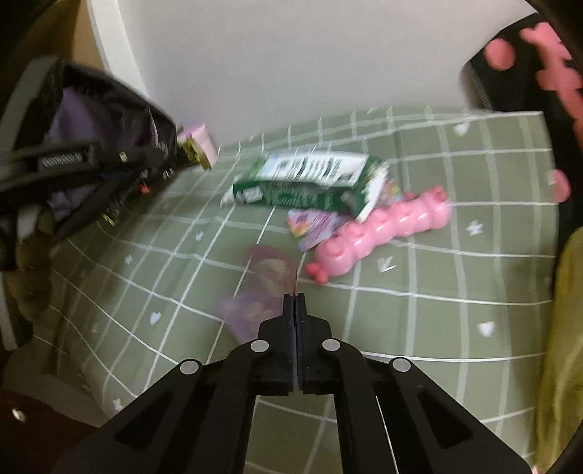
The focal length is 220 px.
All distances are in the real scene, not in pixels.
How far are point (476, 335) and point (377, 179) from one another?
0.157 metres

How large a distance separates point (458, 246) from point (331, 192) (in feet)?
0.426

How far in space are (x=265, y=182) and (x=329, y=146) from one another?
103 mm

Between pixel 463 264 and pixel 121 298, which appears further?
pixel 121 298

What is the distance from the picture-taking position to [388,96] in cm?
21.6

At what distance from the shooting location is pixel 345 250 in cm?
16.2

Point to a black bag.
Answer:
(73, 146)

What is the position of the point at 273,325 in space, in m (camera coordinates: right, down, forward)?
(-0.008, 0.034, 0.092)

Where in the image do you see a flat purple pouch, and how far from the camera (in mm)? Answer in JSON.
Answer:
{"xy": [261, 292], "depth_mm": 175}

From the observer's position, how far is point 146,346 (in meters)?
0.157

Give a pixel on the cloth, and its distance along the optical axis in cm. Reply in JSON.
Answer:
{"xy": [456, 292], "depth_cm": 14.4}

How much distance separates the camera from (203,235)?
227 millimetres

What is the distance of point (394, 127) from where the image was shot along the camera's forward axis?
0.672ft

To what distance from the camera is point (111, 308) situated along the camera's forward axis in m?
0.187

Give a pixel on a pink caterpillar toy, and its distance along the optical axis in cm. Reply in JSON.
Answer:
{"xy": [386, 230], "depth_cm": 17.3}

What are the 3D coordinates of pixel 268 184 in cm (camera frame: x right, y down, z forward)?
(-2.3, -6.0, 21.6)

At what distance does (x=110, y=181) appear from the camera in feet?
0.416

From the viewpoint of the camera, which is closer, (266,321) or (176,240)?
(266,321)

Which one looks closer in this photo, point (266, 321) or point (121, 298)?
point (266, 321)

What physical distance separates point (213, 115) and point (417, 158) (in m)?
0.308

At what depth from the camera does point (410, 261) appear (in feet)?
0.553
